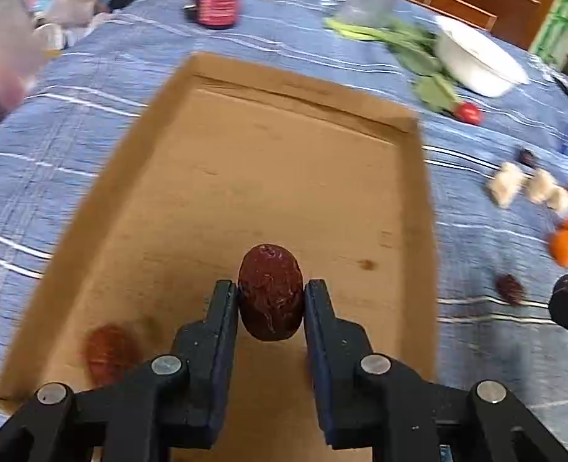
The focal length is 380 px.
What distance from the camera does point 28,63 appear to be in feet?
1.892

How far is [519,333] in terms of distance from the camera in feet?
0.805

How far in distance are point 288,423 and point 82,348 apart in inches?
4.42

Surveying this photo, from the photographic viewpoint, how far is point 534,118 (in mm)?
447

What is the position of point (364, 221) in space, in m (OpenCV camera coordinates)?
(0.059, -0.006, 0.274)

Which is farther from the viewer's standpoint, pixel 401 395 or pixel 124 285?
pixel 124 285

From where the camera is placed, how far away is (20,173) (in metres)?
0.226

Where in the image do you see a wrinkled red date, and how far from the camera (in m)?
[271, 292], 0.117 m

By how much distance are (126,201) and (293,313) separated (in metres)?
0.171

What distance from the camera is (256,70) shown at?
0.302m

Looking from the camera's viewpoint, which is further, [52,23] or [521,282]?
[52,23]

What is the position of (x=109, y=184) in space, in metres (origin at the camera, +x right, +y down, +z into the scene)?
(-0.109, -0.027, 0.220)

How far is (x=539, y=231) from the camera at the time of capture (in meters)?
0.314

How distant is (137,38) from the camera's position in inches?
13.48

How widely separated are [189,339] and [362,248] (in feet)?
0.615

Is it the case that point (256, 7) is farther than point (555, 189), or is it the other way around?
point (256, 7)

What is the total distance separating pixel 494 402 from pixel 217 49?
0.389m

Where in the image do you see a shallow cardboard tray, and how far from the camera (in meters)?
[273,171], 0.284 meters

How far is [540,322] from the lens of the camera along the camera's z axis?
0.254 metres
